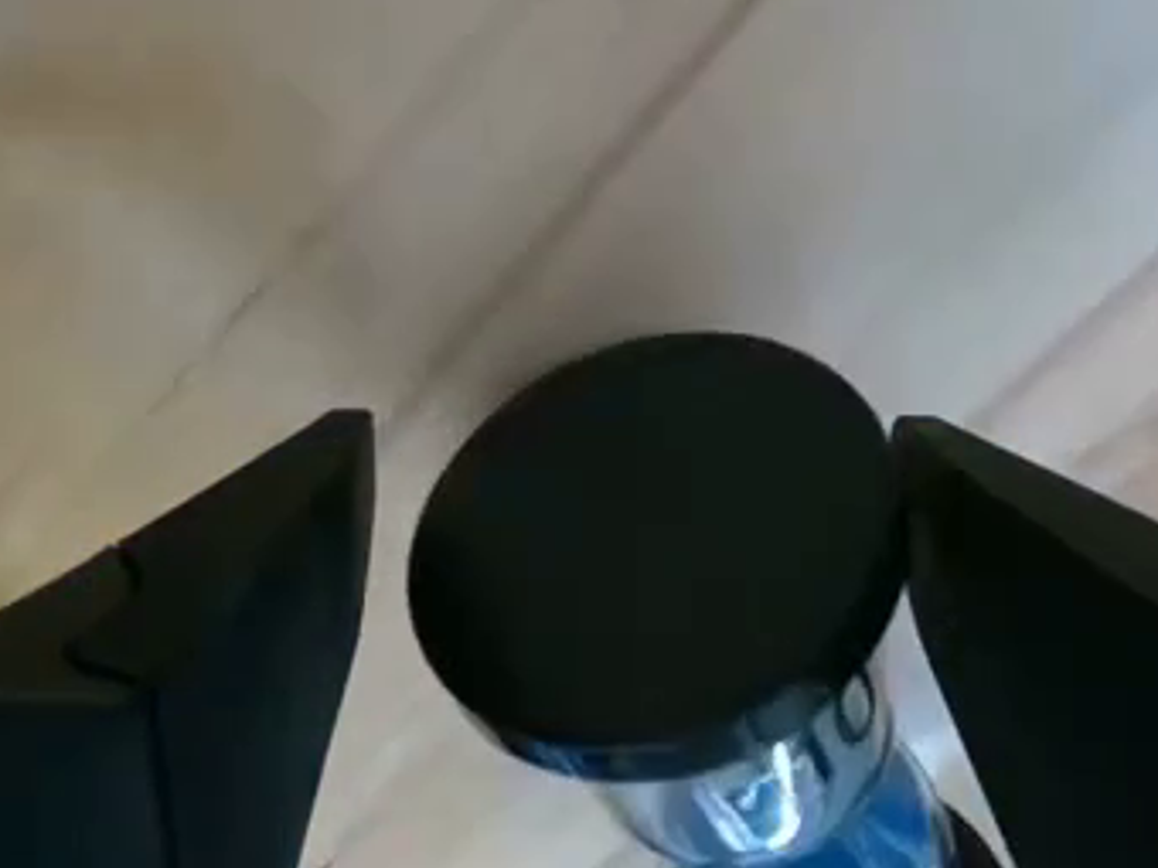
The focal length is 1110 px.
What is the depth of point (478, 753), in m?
0.158
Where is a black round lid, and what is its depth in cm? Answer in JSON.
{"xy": [652, 566], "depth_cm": 9.7}
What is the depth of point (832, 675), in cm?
8.8
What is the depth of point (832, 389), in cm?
10.4
